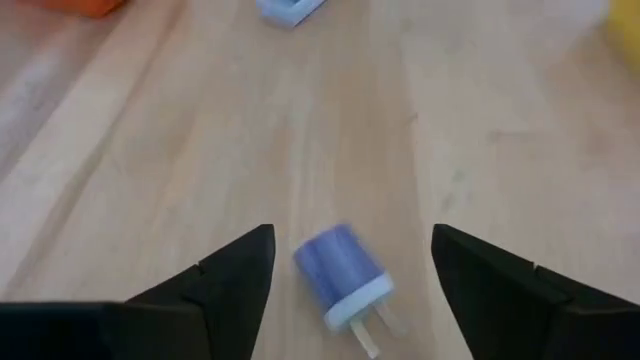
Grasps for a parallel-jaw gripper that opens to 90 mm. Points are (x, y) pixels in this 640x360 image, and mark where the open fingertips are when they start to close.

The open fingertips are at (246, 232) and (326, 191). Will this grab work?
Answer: No

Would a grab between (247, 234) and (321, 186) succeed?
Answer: No

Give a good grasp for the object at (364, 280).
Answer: [[289, 303], [385, 251]]

